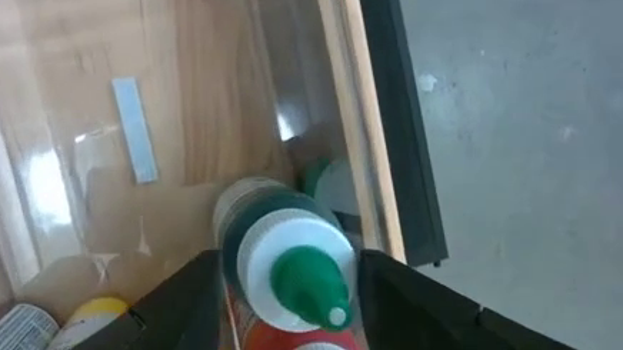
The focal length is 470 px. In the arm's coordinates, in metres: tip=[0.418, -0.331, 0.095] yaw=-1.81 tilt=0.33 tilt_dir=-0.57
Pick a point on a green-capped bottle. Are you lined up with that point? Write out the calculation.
Green-capped bottle: at (290, 269)
Going straight down, the gripper lands at: (299, 277)
Gap right in the picture ≈ -0.004 m
Gap up in the picture ≈ 0.003 m
Picture right, in the arm's axes = (cos(yaw), sin(yaw)) = (cos(-1.81), sin(-1.81)) = (-0.237, -0.972)
Picture up, in the arm's axes = (-sin(yaw), cos(yaw)) = (0.972, -0.237)
Move = gap right × picture right + gap up × picture up = -0.004 × (-0.237, -0.972) + 0.003 × (0.972, -0.237) = (0.004, 0.003) m
Target = tip + move = (0.418, -0.331) + (0.004, 0.003) = (0.422, -0.328) m
Distance to move = √(0.004² + 0.003²) = 0.005 m
Lined up (within 0.02 m)? 0.005 < 0.02, so yes
